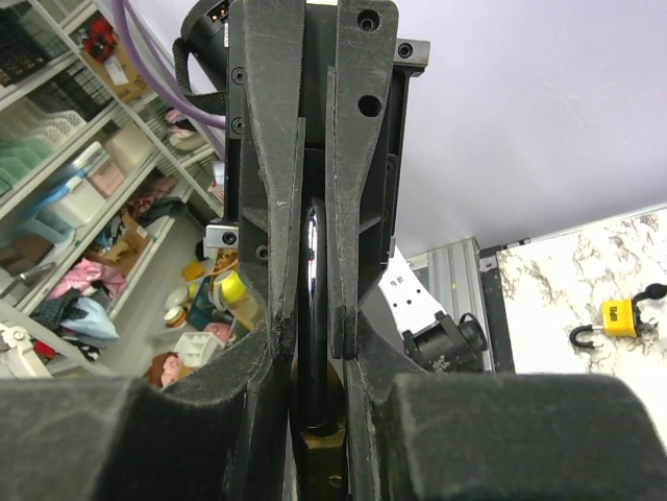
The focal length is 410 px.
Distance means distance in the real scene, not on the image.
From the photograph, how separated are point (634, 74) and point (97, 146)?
2.288 metres

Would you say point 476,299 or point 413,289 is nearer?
point 413,289

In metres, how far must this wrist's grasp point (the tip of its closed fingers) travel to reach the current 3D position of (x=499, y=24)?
0.539

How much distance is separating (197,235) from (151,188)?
18.36 inches

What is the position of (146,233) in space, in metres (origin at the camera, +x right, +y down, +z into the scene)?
(-1.044, -0.107, 2.238)

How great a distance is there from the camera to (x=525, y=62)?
55.2 centimetres

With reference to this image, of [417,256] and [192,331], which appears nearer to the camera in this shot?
[417,256]

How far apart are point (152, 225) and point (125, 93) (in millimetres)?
735

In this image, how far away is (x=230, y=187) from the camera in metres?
0.168

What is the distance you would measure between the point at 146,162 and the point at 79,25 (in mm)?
726

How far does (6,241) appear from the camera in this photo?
186.5 centimetres

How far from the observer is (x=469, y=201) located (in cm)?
72.4

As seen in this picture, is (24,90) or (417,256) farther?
(24,90)

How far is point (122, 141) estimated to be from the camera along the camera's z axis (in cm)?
230.4

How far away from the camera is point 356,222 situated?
4.58 inches

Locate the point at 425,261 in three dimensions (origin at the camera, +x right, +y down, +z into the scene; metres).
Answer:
(0.177, 0.017, 0.809)

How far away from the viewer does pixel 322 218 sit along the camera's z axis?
12.2 centimetres

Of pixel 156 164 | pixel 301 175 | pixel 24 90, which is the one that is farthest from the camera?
pixel 156 164

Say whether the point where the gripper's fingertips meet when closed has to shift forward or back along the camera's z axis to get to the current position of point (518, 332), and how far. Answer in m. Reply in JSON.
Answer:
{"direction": "forward", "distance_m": 0.456}

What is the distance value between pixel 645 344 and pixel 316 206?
1.843 ft

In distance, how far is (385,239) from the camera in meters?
0.169

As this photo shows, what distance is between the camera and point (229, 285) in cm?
79.0

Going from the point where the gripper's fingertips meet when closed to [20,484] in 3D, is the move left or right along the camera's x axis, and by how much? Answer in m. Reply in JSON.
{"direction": "left", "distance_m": 0.017}

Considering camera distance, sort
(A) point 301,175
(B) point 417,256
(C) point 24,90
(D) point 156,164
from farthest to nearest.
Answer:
(D) point 156,164 > (C) point 24,90 > (B) point 417,256 > (A) point 301,175

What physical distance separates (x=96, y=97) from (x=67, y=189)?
76.7 centimetres

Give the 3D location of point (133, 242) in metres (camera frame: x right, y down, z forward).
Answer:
(-1.058, -0.053, 2.127)

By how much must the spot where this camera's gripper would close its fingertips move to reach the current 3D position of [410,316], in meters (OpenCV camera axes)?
(0.097, 0.059, 0.356)
